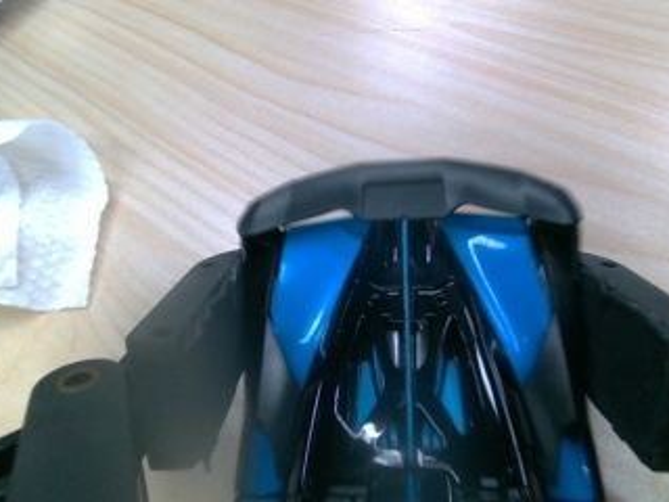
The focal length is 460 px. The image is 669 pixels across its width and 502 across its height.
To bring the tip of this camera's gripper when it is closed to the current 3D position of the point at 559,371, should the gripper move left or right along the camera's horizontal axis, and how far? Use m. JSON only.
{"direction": "right", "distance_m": 0.019}

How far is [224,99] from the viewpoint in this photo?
17.4 centimetres

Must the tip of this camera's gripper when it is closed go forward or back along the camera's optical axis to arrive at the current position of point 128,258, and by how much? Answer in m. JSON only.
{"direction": "forward", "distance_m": 0.030}

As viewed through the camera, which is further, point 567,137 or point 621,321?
point 567,137

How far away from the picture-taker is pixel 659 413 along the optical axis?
6.2 centimetres

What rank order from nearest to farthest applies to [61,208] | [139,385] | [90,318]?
1. [139,385]
2. [90,318]
3. [61,208]

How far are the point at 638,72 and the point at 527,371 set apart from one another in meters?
0.135

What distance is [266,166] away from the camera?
152 mm

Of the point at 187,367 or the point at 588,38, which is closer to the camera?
the point at 187,367

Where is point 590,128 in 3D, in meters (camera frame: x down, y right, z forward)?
(-0.039, 0.081, 0.139)

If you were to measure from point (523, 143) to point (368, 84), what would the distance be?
2.36 inches

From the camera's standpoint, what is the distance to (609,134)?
0.449 ft

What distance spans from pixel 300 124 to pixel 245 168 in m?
0.025

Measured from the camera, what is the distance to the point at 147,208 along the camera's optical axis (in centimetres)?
15.1

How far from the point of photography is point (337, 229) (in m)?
0.083

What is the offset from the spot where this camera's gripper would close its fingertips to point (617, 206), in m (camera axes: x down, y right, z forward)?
(-0.019, 0.065, 0.012)

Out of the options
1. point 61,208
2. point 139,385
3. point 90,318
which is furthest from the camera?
point 61,208

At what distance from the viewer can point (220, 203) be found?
0.483 feet

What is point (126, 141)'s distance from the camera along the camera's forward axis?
0.170 m

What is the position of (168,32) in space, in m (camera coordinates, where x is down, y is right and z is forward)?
(-0.096, -0.073, 0.203)

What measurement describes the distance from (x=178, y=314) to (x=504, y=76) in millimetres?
140

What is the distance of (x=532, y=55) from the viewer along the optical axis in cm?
16.0

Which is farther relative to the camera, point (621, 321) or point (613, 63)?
point (613, 63)

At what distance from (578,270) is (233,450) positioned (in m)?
0.079

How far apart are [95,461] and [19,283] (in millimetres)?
112

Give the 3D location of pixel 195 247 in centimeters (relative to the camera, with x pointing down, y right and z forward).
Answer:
(-0.1, -4.2, 14.0)

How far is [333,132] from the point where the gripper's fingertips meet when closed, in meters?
0.066
